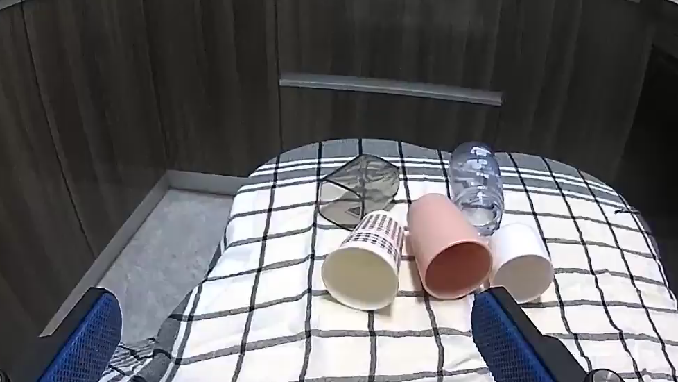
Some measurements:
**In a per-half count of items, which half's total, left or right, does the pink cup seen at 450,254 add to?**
right

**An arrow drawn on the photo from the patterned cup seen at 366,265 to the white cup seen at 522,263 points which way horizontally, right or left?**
right

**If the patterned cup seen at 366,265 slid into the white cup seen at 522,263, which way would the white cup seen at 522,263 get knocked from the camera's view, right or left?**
right

